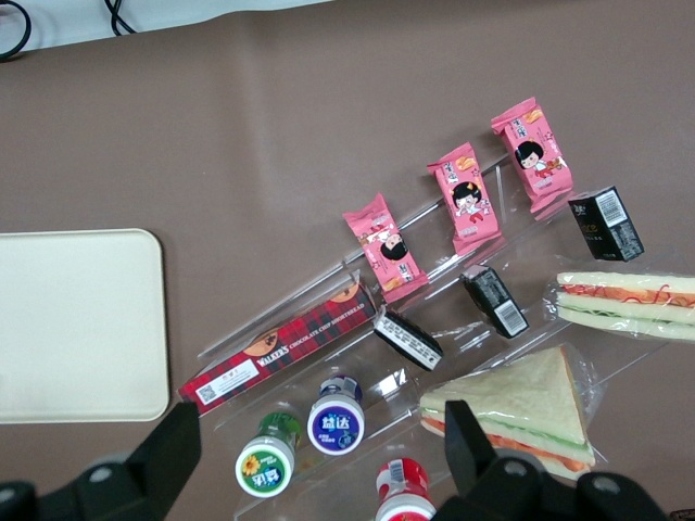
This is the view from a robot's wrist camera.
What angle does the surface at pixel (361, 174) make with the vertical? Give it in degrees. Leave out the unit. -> 90
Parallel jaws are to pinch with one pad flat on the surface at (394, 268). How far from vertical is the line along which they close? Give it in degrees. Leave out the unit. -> 3
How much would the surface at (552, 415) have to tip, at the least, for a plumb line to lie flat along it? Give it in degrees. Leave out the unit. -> 25
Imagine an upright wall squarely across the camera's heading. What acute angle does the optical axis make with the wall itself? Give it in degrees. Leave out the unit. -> 4
